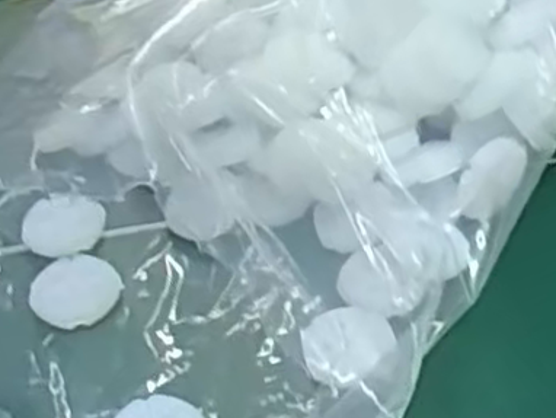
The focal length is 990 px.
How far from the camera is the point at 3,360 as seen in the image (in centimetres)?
40.2

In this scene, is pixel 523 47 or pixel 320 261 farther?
pixel 523 47

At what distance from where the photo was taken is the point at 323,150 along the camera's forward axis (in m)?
0.44

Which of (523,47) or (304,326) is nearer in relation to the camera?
(304,326)

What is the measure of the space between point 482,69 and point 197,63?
131 millimetres

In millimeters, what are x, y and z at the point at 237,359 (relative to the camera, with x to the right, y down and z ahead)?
(-16, 60, 391)

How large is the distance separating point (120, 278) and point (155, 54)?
11.3 centimetres

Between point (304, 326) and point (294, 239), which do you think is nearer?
point (304, 326)

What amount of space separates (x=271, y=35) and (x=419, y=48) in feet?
0.22

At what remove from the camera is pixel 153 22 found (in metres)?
0.45

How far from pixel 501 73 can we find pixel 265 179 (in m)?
0.12

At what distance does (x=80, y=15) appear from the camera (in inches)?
18.24

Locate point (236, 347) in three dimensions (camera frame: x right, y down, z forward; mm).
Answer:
(-17, 56, 396)

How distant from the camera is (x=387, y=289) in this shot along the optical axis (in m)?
0.40

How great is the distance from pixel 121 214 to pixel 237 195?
55 millimetres

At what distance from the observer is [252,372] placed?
15.05 inches

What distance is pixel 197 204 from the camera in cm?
45.6

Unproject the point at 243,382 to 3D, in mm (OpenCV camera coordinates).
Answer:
(-13, 67, 380)

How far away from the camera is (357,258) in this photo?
416 millimetres

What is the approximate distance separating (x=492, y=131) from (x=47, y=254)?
20.5 centimetres

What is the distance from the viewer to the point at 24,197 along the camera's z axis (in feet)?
1.55
